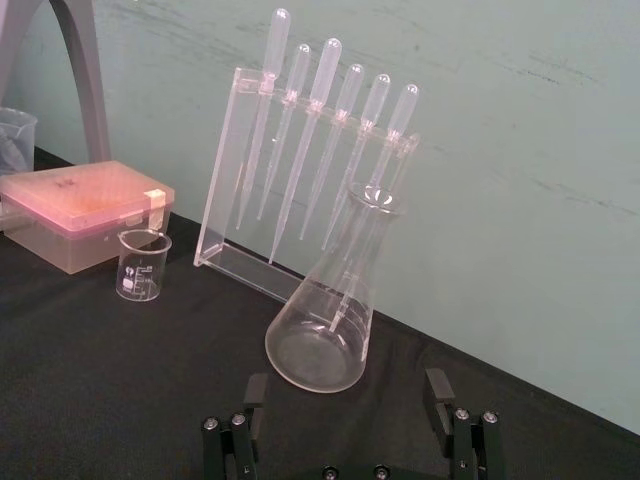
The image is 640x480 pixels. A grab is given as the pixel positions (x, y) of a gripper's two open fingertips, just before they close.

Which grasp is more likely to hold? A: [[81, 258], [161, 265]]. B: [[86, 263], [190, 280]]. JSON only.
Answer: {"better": "B", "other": "finger_hits_object"}

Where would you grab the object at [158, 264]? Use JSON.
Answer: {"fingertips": [[100, 266], [179, 273]]}

